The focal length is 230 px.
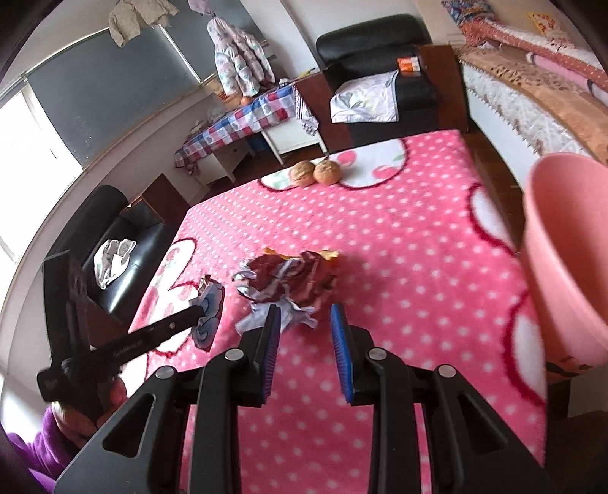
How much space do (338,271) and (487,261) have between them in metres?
0.131

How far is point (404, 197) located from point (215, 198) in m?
0.348

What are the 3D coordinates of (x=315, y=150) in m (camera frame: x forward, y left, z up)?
(1.557, -0.071, 0.710)

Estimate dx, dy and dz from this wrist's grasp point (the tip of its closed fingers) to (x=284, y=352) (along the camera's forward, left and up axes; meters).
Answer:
(0.051, 0.018, -0.047)

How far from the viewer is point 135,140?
1358 mm

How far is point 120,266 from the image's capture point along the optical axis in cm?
92.6

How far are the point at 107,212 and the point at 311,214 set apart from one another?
1525 mm

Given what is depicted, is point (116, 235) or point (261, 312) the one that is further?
point (116, 235)

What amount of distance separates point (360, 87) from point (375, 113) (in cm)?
18.4

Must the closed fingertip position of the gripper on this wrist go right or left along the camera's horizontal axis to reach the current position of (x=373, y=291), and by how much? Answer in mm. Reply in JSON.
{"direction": "right", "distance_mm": 54}

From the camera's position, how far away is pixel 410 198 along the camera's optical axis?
225mm

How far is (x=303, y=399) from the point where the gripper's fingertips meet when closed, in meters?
0.074

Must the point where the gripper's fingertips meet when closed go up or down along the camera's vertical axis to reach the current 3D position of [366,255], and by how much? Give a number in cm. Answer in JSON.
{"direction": "up", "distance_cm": 3.2}

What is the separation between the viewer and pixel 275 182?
1.179 feet

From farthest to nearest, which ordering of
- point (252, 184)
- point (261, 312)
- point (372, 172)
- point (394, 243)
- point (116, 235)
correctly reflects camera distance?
point (116, 235) → point (252, 184) → point (372, 172) → point (394, 243) → point (261, 312)

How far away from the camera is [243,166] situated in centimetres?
205.1

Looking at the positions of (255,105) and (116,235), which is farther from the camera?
(255,105)

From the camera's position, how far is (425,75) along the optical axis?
0.884m

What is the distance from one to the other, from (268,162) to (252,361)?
192.2cm

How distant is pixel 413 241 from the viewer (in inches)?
7.56

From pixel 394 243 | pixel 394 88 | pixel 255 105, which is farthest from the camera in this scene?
pixel 255 105

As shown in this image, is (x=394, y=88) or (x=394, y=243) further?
(x=394, y=88)

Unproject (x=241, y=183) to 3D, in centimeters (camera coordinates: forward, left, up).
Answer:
(180.4, 51.7, 54.6)

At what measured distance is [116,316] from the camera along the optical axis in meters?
0.751

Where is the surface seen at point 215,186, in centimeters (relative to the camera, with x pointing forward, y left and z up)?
(204.8, 84.7, 61.0)

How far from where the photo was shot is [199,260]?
0.334 metres
